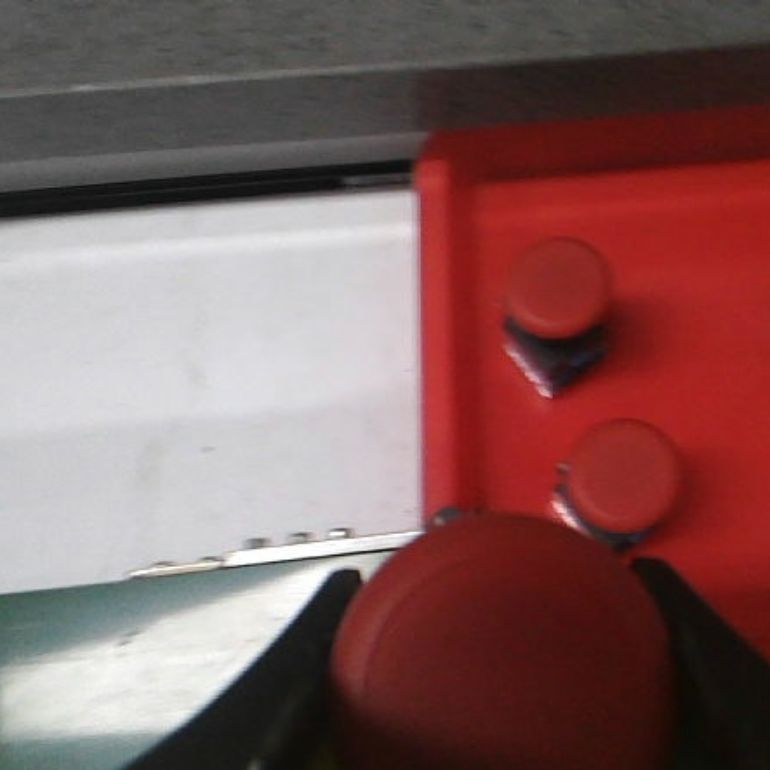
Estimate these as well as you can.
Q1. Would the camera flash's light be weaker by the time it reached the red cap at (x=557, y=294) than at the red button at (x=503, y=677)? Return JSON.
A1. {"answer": "yes"}

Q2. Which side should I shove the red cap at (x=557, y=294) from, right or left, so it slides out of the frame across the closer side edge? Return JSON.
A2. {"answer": "left"}

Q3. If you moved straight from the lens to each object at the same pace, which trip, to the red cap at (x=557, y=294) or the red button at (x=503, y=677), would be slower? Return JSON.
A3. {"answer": "the red cap"}

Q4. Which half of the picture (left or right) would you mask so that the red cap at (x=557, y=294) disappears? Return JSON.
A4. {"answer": "right"}

